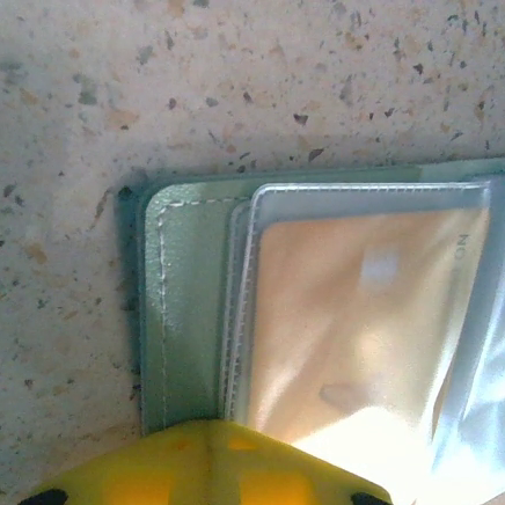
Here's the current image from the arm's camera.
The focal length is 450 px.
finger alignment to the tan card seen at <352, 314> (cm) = 3 right, then 3 up
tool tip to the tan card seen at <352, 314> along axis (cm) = 1
